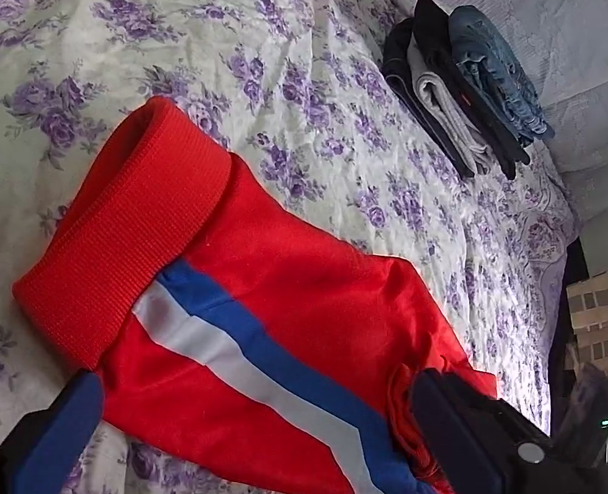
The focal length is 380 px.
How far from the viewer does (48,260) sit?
0.095m

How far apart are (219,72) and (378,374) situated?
0.778 feet

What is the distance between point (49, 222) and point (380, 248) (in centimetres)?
26.9

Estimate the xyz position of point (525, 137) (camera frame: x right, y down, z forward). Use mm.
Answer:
(379, -186, 546)

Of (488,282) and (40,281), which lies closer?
(40,281)

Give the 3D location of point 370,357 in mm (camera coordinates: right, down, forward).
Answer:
(49, 78, 260)

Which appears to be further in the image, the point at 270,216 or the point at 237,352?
the point at 237,352

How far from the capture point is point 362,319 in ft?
0.876

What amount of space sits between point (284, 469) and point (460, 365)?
23.9 centimetres

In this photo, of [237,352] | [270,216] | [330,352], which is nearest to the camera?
[270,216]

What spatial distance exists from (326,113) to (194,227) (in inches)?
9.84

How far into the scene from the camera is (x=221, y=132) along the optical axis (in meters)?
0.222

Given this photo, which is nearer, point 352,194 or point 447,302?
point 352,194

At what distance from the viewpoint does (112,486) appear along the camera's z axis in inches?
4.54

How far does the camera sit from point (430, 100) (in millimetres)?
507

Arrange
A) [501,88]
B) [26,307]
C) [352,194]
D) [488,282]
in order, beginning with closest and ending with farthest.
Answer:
[26,307] → [352,194] → [501,88] → [488,282]

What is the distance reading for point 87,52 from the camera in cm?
15.9

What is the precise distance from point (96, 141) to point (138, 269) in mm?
81

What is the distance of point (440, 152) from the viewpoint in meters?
0.555

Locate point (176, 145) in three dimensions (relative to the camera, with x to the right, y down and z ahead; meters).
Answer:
(-0.040, -0.033, 0.115)

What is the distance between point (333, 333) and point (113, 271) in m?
0.162

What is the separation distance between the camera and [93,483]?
109mm

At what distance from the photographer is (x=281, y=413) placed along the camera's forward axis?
189 millimetres
